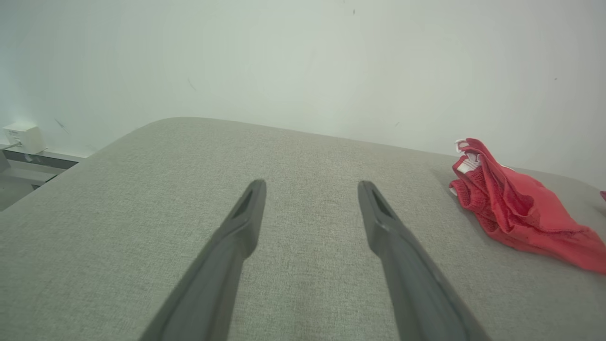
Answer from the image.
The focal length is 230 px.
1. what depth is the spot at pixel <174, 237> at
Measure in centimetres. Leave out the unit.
22.3
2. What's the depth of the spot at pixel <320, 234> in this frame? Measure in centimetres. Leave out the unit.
24.5
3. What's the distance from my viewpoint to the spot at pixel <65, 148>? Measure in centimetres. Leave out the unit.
76.4
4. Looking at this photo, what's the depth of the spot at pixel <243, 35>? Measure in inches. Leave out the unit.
22.5
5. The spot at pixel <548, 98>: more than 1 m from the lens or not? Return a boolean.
false
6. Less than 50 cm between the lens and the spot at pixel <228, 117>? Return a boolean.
false
